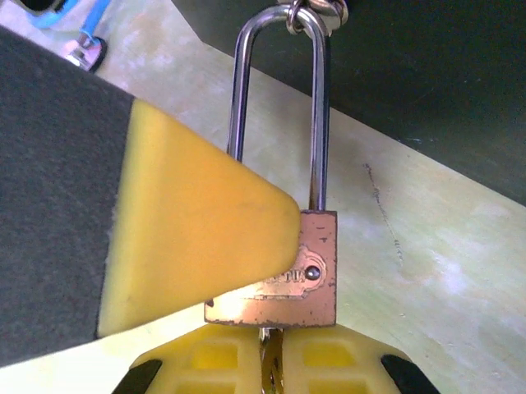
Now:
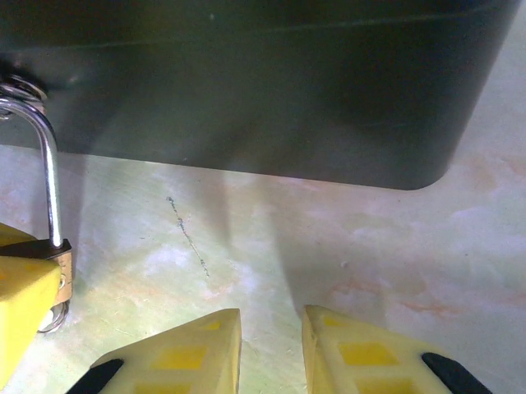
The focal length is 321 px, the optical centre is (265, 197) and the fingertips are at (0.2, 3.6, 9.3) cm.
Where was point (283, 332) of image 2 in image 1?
[491, 351]
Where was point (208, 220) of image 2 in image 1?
[412, 201]
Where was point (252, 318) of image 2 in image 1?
[451, 321]
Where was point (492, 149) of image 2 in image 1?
out of view
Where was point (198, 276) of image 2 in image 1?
[388, 256]
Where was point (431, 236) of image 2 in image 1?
out of view
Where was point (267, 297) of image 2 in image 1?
[476, 306]
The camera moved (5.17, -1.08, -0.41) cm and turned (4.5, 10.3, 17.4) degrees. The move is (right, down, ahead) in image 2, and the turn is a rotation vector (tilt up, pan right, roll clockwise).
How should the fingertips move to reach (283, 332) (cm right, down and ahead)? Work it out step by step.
Match in image 1: (491, 351)
Lens distortion: small
Corrected for the turn = (491, 351) rotated by (-4.5, -10.3, -17.4) degrees = (454, 302)
Shift in x = 454 - 283 = 171 px
Pixels from centre = 454 - 265 = 189 px
Depth = (focal length * move right - pixels from centre * move ahead) / shift = (321 * 5.17 - 189 * (-0.41)) / 171 = (1659.57 - (-77.49)) / 171 = 1737.06 / 171 = 10.2 cm
Right of the camera = (x - centre x) * depth / focal length = (283 - 265) * 10.2 / 321 = 0.6 cm
Down from the camera = (y - centre y) * depth / focal length = (332 - 197) * 10.2 / 321 = 4.3 cm
Offset = (right, down, depth) - fingertips = (0.6, 4.3, 10.2) - (0.2, 3.6, 9.3) = (0.4, 0.7, 0.9) cm
Between the fingers? maybe
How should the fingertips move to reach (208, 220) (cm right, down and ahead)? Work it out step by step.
Match in image 1: (412, 201)
Lens distortion: small
Corrected for the turn = (412, 201) rotated by (-4.5, -10.3, -17.4) degrees = (346, 192)
Shift in x = 346 - 208 = 138 px
Pixels from centre = 346 - 265 = 81 px
Depth = (focal length * move right - pixels from centre * move ahead) / shift = (321 * 5.17 - 81 * (-0.41)) / 138 = (1659.57 - (-33.21)) / 138 = 1692.78 / 138 = 12.3 cm
Right of the camera = (x - centre x) * depth / focal length = (208 - 265) * 12.3 / 321 = -2.2 cm
Down from the camera = (y - centre y) * depth / focal length = (220 - 197) * 12.3 / 321 = 0.9 cm
Offset = (right, down, depth) - fingertips = (-2.2, 0.9, 12.3) - (0.2, 3.6, 9.3) = (-2.4, -2.7, 3.0) cm
Between the fingers? no
